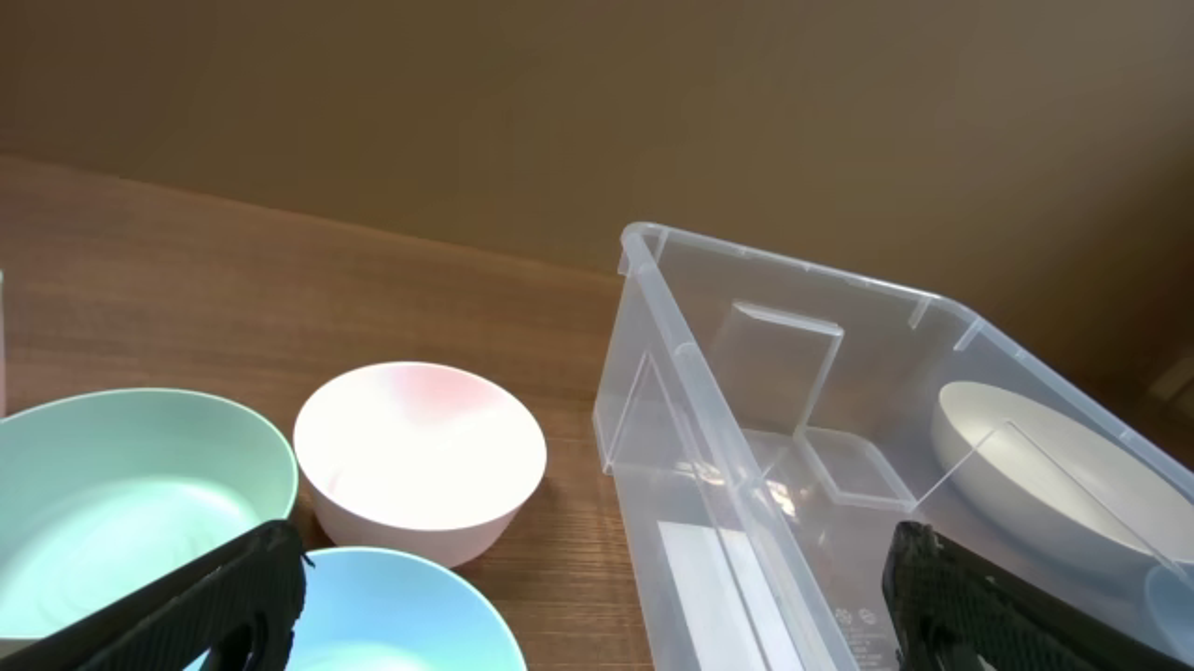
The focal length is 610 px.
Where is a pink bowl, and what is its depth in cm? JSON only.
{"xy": [420, 446], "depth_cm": 34.4}
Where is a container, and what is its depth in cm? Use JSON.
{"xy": [823, 409], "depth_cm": 48.2}
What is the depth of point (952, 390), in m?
0.444
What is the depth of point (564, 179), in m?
0.587
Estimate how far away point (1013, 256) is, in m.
0.716
